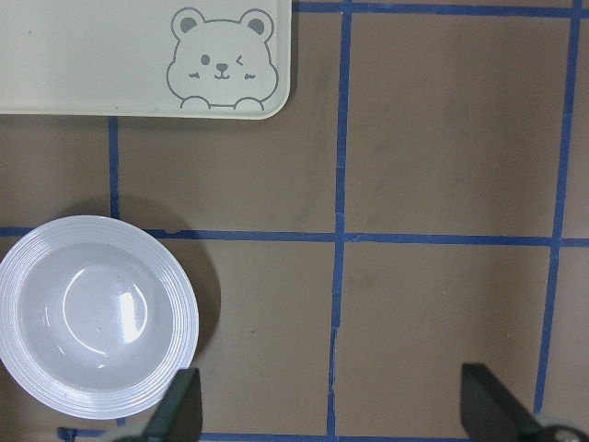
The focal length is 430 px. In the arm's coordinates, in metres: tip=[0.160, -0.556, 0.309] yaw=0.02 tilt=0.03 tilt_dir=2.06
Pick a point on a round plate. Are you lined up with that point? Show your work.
Round plate: pixel (98, 310)
Spot straight below the gripper: (312, 255)
Error right in the picture ≈ -0.238 m
Error up in the picture ≈ -0.059 m
Picture right, in the arm's axes = (cos(yaw), sin(yaw)) = (cos(0.02), sin(0.02)) = (1.000, 0.020)
Picture up, in the arm's axes = (-sin(yaw), cos(yaw)) = (-0.020, 1.000)
Move = error right × picture right + error up × picture up = -0.238 × (1.000, 0.020) + (-0.059) × (-0.020, 1.000) = (-0.237, -0.064) m
New position = tip + move = (0.160, -0.556) + (-0.237, -0.064) = (-0.077, -0.620) m
Distance to move = √((-0.237)² + (-0.064)²) = 0.245 m
Lined up (within 0.02 m)? 0.245 ≥ 0.02, so no
